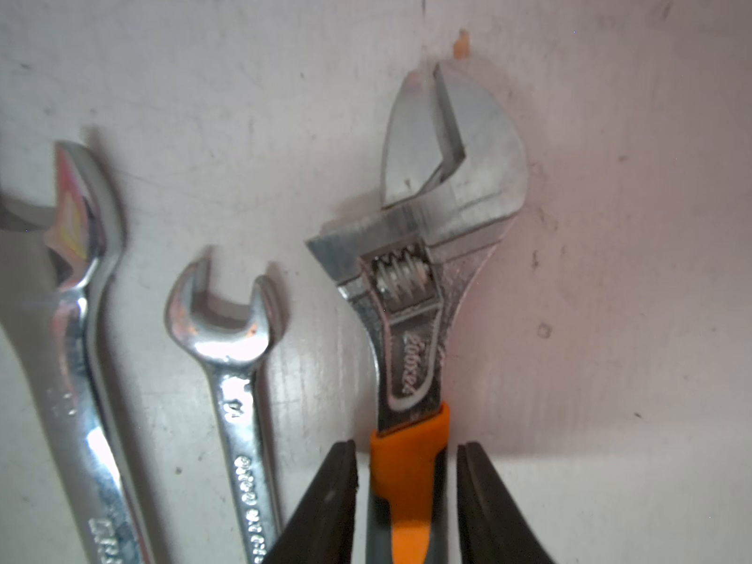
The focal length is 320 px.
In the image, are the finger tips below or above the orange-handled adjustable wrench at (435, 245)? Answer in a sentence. In the image, the finger tips are below the orange-handled adjustable wrench at (435, 245).
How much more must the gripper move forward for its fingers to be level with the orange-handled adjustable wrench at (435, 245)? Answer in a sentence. The approach-axis offset between the TCP and the orange-handled adjustable wrench at (435, 245) is 13 millimeters.
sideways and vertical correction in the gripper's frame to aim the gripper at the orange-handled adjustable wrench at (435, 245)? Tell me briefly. You'd move 5 millimeters to the right and 60 millimeters up.
